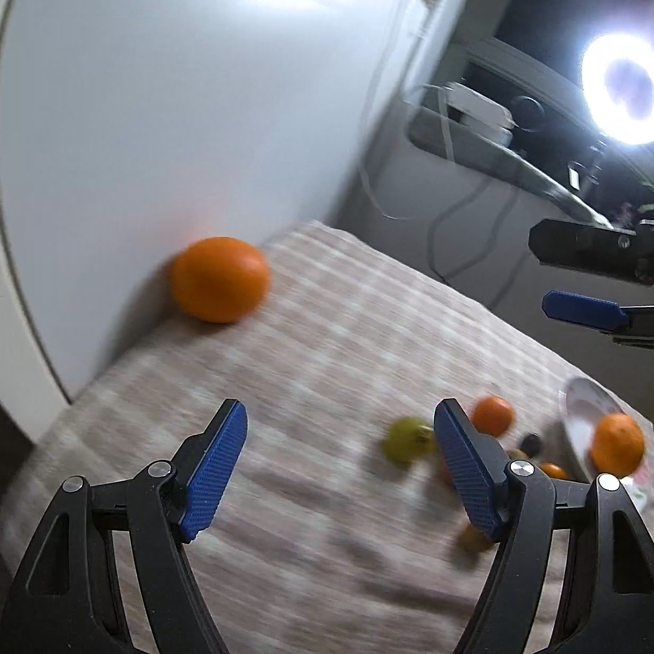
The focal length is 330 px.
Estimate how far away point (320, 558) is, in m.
0.13
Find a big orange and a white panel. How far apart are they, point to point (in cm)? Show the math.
Big orange: pixel (219, 279), depth ≈ 20.8 cm
White panel: pixel (178, 126), depth ≈ 14.9 cm
Gap in the image plane ≈ 8.7 cm
Depth gap = 20.8 - 14.9 = 5.9 cm
Straight-line distance = √(gap in the image plane² + depth gap²) = √(8.7² + 5.9²) = 10.5 cm
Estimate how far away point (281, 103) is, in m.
0.23
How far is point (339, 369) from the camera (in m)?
0.24
